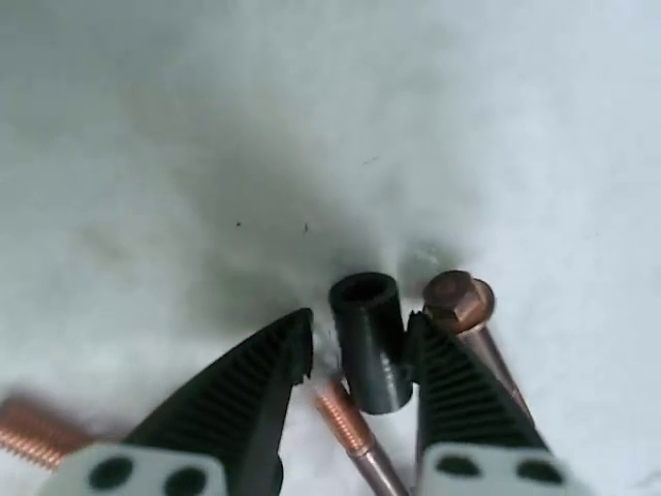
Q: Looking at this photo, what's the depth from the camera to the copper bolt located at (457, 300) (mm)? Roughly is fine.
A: about 115mm
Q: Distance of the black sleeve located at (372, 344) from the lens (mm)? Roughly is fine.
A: about 109mm
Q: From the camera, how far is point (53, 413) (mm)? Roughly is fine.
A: about 101mm
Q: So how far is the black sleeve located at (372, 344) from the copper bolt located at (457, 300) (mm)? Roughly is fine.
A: about 24mm
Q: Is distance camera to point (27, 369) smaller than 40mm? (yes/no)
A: no
